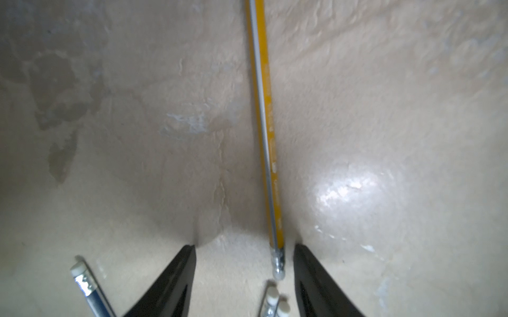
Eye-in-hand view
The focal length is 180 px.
Input: Tell me how to nudge the arm so it's aiming right at the yellow striped pencil at pixel 264,123. Measure in meters. Tell me briefly.
Output: 0.007 meters right and 0.066 meters up in the gripper frame.
Input: How deep is the yellow striped pencil at pixel 264,123 relative to the fingertips, in the gripper's pointing direction (meters)? Tell me briefly.
Output: The yellow striped pencil at pixel 264,123: 0.009 meters.
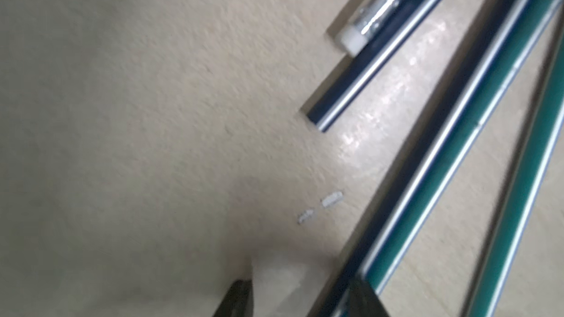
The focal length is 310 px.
Input: Tell me how to nudge the arm so it's aiming right at the dark pencil at pixel 419,167. Measure in meters. Tell me briefly.
Output: 0.033 meters right and 0.037 meters up in the gripper frame.
Input: How deep is the dark pencil at pixel 419,167 relative to the fingertips, in the gripper's pointing direction (meters)? Tell me briefly.
Output: The dark pencil at pixel 419,167: 0.012 meters.
